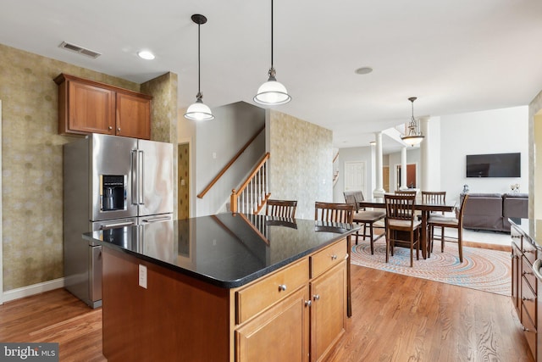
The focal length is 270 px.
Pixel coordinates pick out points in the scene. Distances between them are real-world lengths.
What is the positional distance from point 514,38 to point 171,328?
12.2 feet

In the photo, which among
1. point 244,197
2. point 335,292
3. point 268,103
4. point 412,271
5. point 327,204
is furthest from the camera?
point 244,197

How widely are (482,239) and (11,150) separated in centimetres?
747

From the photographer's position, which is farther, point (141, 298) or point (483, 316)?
point (483, 316)

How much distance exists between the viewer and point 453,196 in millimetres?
9406

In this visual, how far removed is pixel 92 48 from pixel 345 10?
8.17 feet

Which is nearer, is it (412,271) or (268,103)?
(268,103)

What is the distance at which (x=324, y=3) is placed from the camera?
2090mm

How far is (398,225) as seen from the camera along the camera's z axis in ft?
12.8

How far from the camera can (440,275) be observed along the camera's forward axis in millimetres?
3385

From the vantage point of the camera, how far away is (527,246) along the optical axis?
1717 mm

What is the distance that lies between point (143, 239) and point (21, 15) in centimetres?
222

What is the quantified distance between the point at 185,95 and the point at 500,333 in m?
4.54

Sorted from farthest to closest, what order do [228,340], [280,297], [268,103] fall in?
[268,103], [280,297], [228,340]

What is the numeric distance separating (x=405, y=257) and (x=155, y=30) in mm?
4360

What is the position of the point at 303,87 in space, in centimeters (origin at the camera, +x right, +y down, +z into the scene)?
(48, -137, 398)

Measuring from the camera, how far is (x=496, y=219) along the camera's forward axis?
599 centimetres

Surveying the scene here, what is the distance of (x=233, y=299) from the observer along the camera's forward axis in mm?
1015

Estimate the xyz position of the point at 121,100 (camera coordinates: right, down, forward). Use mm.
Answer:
(-1813, -976, 3295)

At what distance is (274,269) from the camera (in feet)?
3.78

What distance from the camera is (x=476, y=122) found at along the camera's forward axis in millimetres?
9172

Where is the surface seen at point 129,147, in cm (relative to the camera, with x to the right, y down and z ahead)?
(-153, -37, 294)
